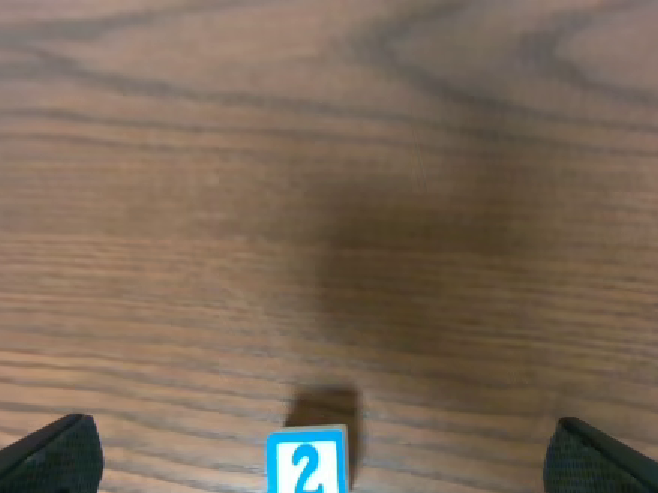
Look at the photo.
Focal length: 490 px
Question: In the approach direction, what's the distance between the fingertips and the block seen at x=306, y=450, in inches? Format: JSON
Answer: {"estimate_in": 2.5}

